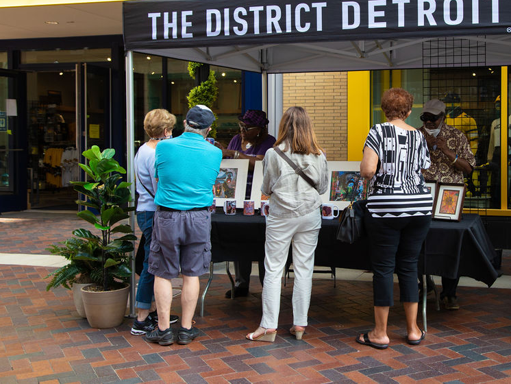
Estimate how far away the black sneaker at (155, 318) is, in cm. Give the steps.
Edges: (147, 316), (177, 322)
Real size across the line of sight ≈ 25.0 cm
Size in the image = √((177 - 147)² + (322 - 316)²) = 31 px
Focal length ≈ 610 px
Depth = focal length × real size / size in the image = 610 × 25.0 / 31 = 491.9 cm
